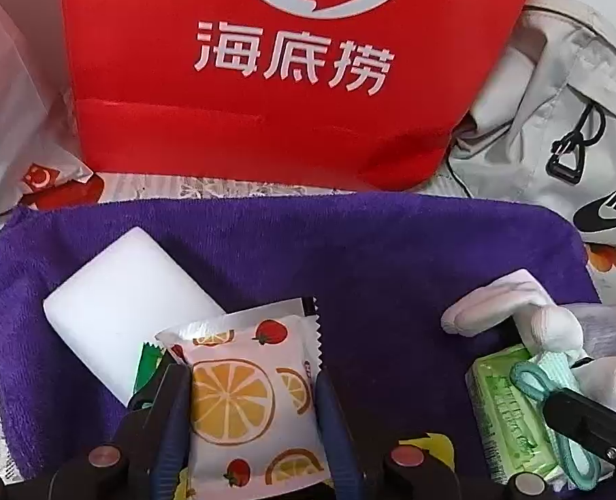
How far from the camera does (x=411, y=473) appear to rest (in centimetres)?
7.3

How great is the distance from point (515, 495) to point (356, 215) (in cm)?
16.8

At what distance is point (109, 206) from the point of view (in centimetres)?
17.0

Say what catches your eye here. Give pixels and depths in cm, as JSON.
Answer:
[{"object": "white sponge block", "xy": [130, 309], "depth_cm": 13.5}, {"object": "purple towel", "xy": [394, 269], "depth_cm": 23.8}, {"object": "white fruit-print packet", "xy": [248, 410], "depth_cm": 11.5}, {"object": "green packet", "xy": [516, 410], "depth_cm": 17.6}]

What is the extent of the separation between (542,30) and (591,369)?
0.671ft

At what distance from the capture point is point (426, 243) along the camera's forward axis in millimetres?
246

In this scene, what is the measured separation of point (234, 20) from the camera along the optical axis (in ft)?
0.548

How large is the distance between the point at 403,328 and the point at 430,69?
139mm

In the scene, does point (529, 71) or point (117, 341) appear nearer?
point (117, 341)

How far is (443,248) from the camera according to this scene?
0.826 feet

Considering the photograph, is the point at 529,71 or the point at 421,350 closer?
the point at 421,350

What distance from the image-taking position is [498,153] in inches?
11.20

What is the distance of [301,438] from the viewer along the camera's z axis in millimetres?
114

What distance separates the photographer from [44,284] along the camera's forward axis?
0.143 meters

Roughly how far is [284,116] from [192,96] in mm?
49

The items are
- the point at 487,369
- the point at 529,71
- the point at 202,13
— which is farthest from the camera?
the point at 529,71

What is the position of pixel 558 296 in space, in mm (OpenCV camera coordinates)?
(177, 30, 255)

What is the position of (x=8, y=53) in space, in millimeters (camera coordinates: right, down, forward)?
(-144, -102, 152)
